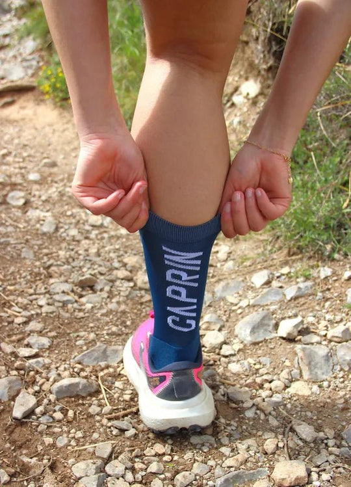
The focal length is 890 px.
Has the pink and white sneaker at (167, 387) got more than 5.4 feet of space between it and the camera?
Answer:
No
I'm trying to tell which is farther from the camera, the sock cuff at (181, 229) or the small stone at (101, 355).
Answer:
The small stone
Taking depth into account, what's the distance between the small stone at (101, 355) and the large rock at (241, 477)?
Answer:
About 1.0 feet
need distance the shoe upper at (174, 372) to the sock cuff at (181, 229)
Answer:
About 0.7 feet
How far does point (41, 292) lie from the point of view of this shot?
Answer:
About 4.8 feet
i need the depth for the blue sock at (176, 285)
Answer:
About 3.8 feet
